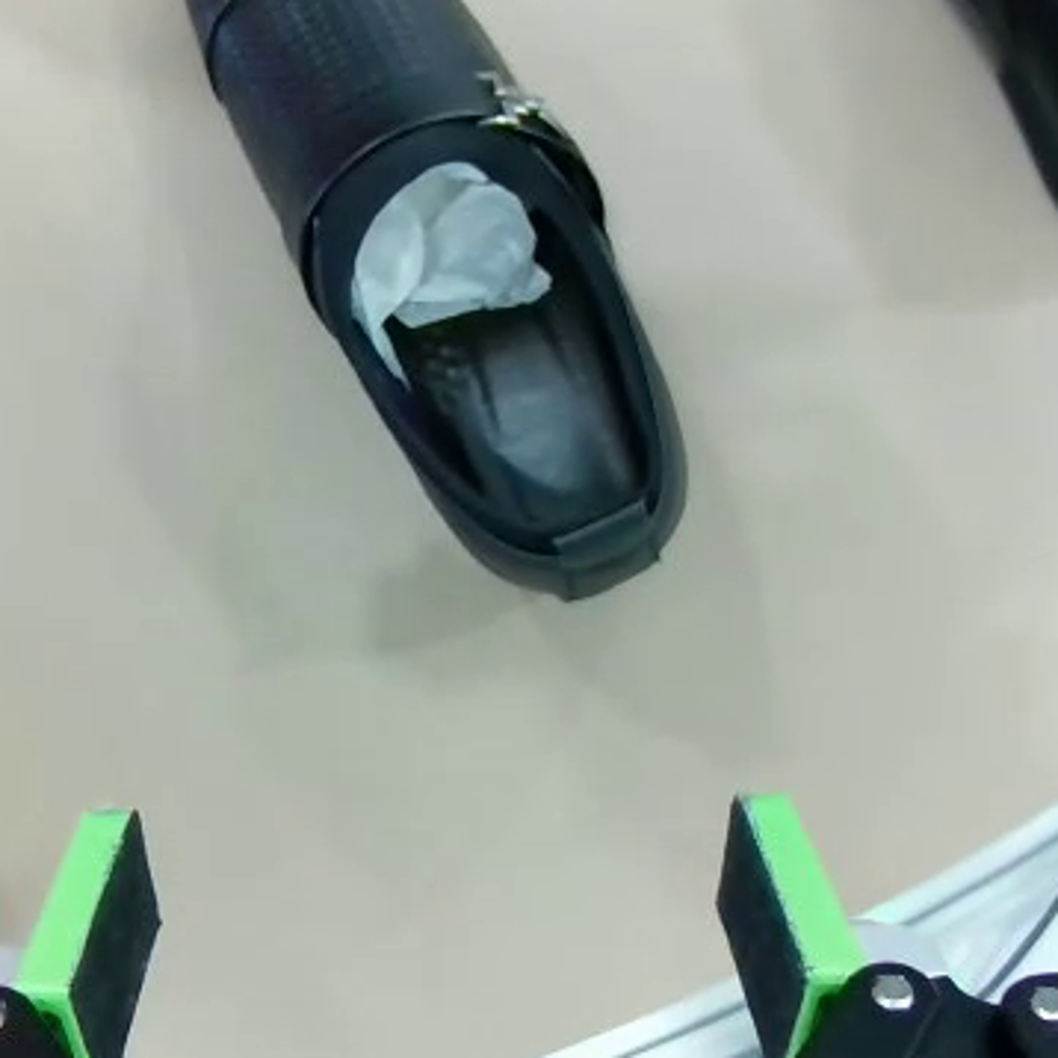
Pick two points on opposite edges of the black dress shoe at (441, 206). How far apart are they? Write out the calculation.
Real size ≈ 7.9 cm
Edge pixels: (303, 276), (572, 141)
Size in pixels = √((572 − 303)² + (276 − 141)²) = 301 px
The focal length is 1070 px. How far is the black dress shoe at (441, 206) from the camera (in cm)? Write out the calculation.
Depth = focal length × real size / size in pixels = 1070 × 7.9 / 301 = 28.1 cm
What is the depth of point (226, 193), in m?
0.350
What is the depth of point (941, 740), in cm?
34.4
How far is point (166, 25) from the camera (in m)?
0.348
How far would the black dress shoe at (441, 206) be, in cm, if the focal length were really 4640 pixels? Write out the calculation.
Depth = focal length × real size / size in pixels = 4640 × 7.9 / 301 = 121.8 cm
